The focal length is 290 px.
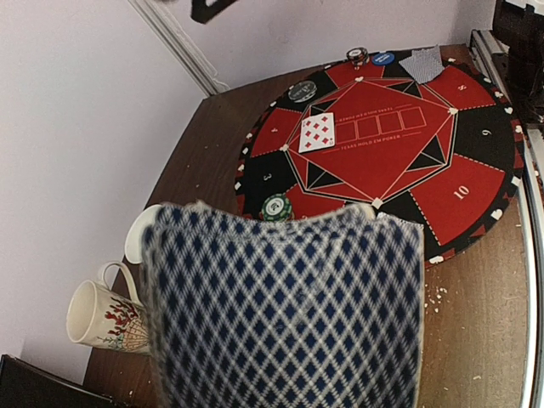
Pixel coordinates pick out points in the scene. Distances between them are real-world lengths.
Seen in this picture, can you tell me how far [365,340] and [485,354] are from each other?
27.3 centimetres

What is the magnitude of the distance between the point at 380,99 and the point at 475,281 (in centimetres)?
33.5

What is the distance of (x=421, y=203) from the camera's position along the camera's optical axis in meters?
0.325

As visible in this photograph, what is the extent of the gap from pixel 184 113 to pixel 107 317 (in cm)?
59.1

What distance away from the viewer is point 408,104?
1.365 ft

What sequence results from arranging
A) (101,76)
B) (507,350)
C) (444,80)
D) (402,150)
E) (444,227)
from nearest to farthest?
1. (507,350)
2. (444,227)
3. (402,150)
4. (444,80)
5. (101,76)

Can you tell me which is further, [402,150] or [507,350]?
[402,150]

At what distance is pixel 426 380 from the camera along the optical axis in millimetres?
227

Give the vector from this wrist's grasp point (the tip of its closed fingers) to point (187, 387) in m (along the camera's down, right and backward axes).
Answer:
(-0.017, -0.020, 0.045)

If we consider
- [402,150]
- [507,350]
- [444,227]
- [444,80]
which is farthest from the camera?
[444,80]

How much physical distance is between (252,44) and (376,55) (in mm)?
324

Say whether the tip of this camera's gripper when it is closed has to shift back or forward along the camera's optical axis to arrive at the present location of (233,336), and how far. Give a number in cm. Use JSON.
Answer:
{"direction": "back", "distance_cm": 4.4}

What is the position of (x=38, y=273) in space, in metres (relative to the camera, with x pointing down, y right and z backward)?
(0.116, -0.462, -0.403)

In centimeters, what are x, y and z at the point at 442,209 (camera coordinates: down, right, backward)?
(-0.3, 19.5, -30.8)

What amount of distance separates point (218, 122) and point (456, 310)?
0.615m

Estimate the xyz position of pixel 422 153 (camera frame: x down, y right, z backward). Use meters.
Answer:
(-0.082, 0.197, -0.360)

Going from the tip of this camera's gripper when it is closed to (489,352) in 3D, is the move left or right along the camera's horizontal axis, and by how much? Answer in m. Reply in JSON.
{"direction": "right", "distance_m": 0.207}

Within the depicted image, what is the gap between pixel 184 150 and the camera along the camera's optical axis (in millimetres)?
662

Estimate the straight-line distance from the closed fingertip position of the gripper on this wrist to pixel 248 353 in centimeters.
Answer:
5.2

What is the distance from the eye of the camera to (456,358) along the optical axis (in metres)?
0.224

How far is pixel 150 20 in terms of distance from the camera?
1.969ft

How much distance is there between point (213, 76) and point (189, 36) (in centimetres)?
14.4

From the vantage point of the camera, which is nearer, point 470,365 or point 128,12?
point 470,365

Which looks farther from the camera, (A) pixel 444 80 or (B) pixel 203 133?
(B) pixel 203 133

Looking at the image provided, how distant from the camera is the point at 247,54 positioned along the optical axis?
0.683m

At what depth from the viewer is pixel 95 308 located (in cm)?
29.9

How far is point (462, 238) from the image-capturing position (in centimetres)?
27.9
